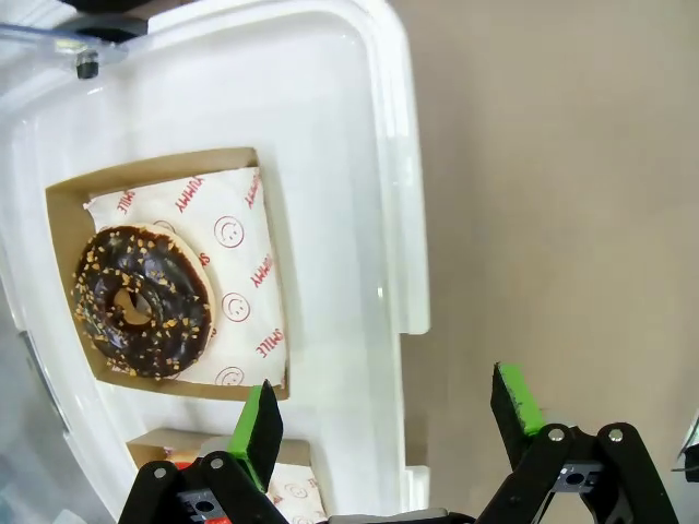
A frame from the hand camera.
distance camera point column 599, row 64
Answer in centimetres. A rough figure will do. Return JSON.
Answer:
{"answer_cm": 17}
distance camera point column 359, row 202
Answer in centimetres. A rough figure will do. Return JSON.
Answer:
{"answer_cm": 19}
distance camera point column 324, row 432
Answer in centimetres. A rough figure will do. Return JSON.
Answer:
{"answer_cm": 24}
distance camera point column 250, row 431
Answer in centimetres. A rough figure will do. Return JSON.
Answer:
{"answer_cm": 11}
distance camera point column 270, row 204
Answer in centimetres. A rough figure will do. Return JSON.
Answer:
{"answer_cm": 20}
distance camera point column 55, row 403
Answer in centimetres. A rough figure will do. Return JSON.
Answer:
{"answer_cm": 25}
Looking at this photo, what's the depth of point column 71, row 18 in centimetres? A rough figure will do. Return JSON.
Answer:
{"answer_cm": 16}
